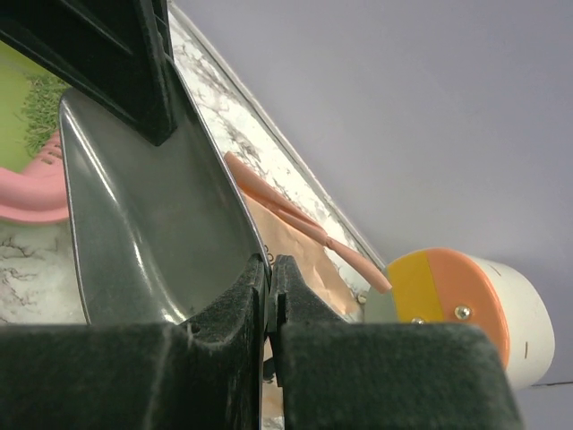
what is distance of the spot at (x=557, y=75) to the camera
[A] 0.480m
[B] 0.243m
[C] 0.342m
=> [A]
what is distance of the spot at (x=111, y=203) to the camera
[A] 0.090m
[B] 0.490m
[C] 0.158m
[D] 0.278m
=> [C]
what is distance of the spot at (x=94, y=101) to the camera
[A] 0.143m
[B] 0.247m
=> [A]
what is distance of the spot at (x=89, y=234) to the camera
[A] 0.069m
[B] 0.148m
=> [B]
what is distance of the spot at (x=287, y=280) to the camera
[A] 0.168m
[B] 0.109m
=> [B]
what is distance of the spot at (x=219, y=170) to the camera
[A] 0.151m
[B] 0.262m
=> [A]
